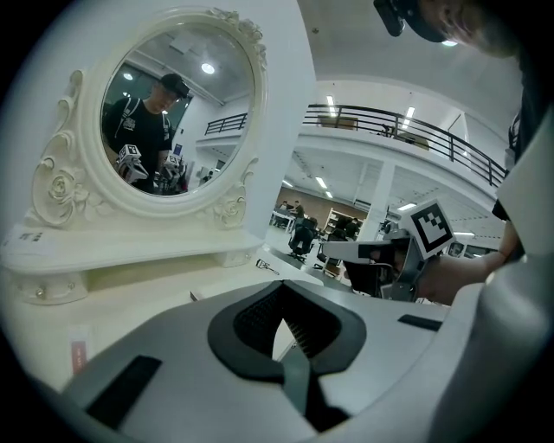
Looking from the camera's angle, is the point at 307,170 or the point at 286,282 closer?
the point at 286,282

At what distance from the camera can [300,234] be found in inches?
107.79

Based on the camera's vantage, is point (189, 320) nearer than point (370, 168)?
Yes

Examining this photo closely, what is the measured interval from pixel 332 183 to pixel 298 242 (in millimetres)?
2676

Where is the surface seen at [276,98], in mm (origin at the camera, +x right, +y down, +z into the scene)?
(-5, -551, 475)

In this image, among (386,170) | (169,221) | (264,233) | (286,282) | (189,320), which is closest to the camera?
(189,320)

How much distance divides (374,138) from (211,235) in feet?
9.562

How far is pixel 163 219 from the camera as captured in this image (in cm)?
29.6

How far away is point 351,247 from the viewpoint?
0.169m

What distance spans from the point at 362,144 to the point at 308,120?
1.545m

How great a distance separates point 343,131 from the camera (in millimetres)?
2167

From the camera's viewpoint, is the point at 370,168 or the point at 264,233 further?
the point at 370,168

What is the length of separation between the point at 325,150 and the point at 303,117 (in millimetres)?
2088

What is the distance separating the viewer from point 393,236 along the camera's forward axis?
147 mm

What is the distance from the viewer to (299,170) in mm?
4111

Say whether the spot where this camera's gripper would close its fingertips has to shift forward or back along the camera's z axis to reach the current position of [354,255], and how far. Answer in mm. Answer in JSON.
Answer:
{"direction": "forward", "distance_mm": 55}

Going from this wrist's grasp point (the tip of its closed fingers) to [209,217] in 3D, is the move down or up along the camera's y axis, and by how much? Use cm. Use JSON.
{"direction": "up", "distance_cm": 5.6}

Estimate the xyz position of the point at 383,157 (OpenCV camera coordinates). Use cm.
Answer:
(192.7, -110.1, 187.3)

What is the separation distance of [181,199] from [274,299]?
0.382 metres

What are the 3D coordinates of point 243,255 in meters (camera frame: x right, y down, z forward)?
(-0.125, 0.138, 0.466)

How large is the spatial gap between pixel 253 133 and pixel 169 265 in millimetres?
542

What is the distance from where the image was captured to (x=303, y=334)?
0.253 feet

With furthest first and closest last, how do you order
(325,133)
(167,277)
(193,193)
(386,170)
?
(325,133), (386,170), (193,193), (167,277)

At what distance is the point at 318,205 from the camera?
478.6cm

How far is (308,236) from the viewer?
268.5 cm

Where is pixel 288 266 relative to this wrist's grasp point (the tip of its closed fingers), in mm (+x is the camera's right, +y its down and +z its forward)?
(45, 174, 491)

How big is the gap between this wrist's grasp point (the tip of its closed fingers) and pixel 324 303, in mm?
46
